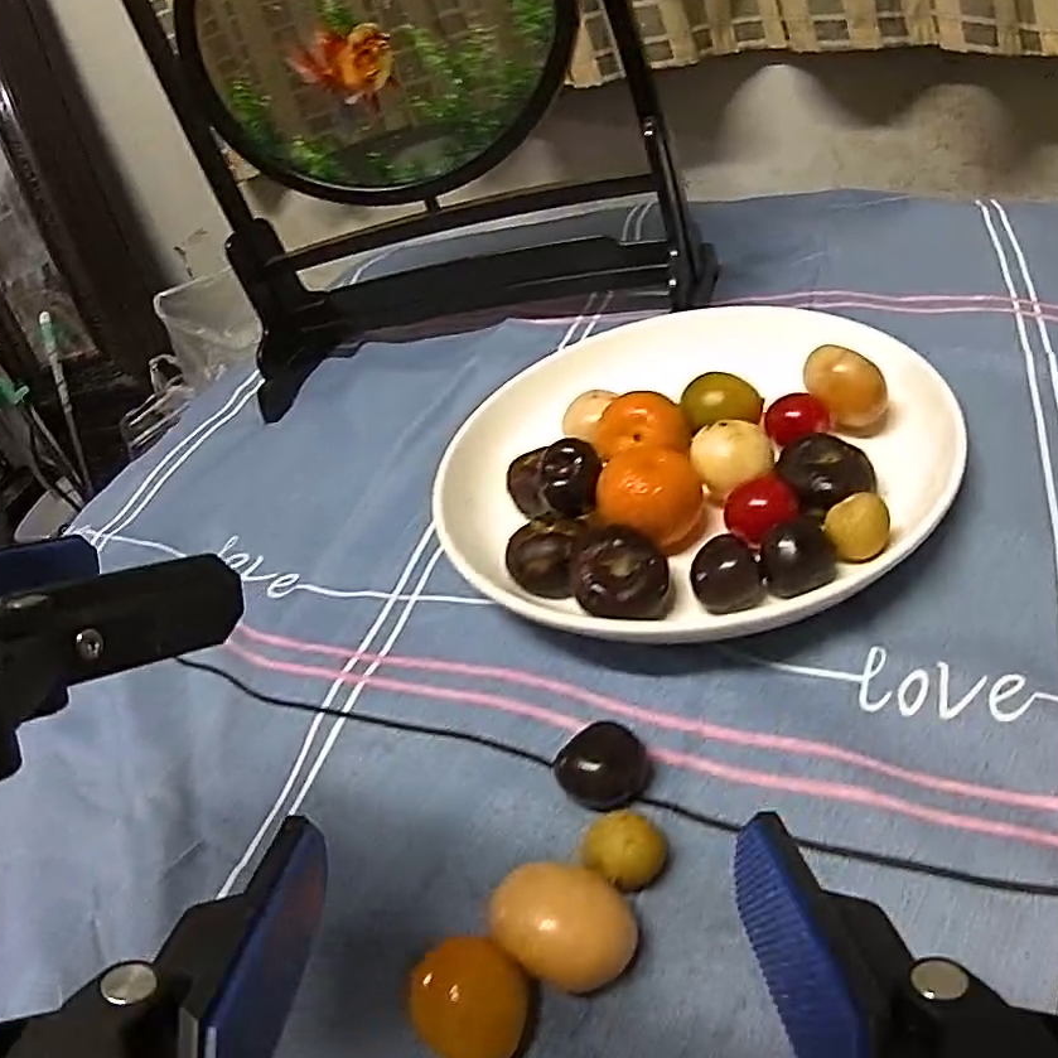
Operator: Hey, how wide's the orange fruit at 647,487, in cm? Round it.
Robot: 5 cm
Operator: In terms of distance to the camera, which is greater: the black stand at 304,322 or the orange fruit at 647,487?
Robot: The black stand
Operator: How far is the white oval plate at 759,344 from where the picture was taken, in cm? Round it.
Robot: 41 cm
